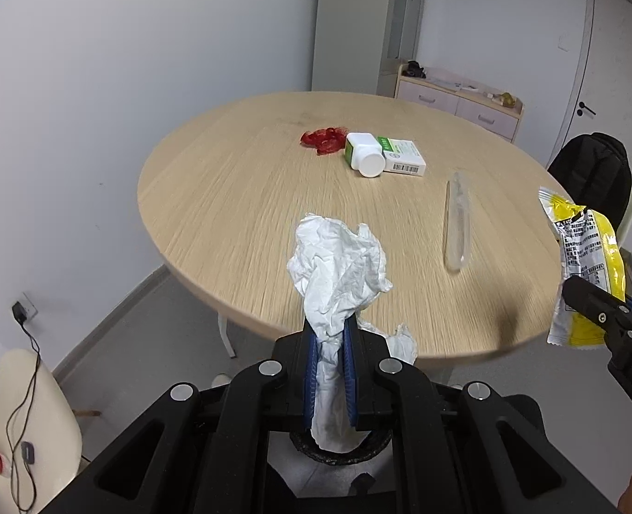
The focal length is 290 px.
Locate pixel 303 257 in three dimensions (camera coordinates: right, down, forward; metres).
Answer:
(-0.005, 0.000, 0.117)

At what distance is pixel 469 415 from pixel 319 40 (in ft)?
5.301

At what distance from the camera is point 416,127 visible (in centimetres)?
55.9

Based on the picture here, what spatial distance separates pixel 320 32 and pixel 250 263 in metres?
1.472

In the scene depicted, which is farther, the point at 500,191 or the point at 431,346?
the point at 500,191

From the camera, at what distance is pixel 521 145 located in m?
1.598

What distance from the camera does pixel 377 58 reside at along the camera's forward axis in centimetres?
111.8

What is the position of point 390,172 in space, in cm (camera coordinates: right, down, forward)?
(10.3, -11.8, 37.7)

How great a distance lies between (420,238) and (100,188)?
0.954 meters

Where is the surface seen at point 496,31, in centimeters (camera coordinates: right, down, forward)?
(123.0, -154.9, 119.4)

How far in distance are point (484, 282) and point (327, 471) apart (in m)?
0.761

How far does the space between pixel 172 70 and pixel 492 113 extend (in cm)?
162.7

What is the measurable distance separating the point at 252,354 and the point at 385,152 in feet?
2.707

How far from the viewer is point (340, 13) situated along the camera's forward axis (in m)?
1.026

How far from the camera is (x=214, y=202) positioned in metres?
0.306

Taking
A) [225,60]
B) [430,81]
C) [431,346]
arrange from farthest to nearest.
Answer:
1. [430,81]
2. [225,60]
3. [431,346]

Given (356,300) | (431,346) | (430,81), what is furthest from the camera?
(430,81)

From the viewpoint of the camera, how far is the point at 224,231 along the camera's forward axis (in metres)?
0.272

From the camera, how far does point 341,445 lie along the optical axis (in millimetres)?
97

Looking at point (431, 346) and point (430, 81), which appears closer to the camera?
point (431, 346)

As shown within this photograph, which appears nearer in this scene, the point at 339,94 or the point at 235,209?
the point at 235,209

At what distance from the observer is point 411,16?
1.225 meters

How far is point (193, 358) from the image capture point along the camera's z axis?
91.6cm
